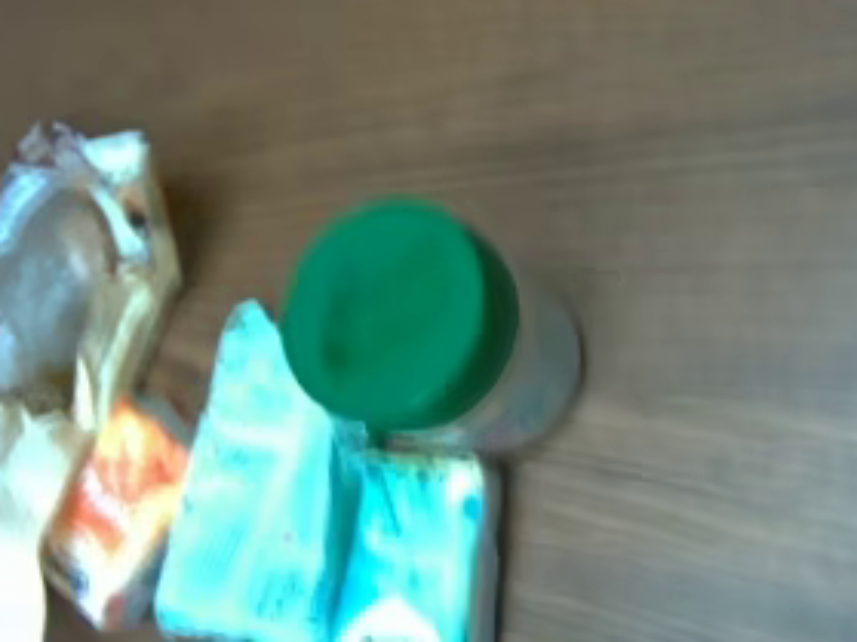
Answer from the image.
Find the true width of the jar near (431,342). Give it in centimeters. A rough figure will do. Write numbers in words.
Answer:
six centimetres
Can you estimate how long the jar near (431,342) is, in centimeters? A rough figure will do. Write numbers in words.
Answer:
nine centimetres
